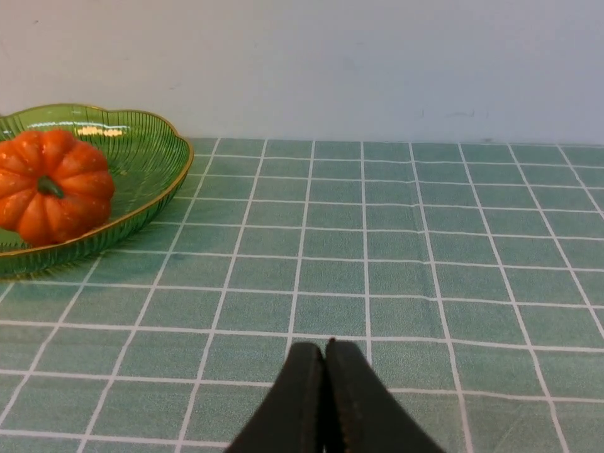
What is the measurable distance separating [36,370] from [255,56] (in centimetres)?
34.7

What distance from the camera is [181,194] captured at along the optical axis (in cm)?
49.2

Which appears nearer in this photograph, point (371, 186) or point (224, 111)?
point (371, 186)

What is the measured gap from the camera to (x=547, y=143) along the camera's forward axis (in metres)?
0.580

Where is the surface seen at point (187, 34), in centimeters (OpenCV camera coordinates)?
(-10.6, -17.9, 53.7)

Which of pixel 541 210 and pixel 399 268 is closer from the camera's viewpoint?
pixel 399 268

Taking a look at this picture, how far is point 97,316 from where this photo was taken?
0.358 meters

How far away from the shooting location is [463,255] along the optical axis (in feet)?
1.364

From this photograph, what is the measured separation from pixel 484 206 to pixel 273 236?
0.179 meters

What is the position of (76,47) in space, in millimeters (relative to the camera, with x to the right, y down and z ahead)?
(-215, -171, 553)

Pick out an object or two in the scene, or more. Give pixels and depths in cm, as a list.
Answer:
- tablecloth [394,276]: 39.5 cm

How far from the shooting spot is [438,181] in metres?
0.511

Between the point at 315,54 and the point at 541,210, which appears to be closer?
the point at 541,210

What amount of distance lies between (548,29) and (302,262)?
315 millimetres

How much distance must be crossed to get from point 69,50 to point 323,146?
260 millimetres

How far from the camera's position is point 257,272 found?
39.7cm

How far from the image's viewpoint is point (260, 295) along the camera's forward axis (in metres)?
0.377

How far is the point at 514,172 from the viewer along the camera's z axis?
20.67 inches
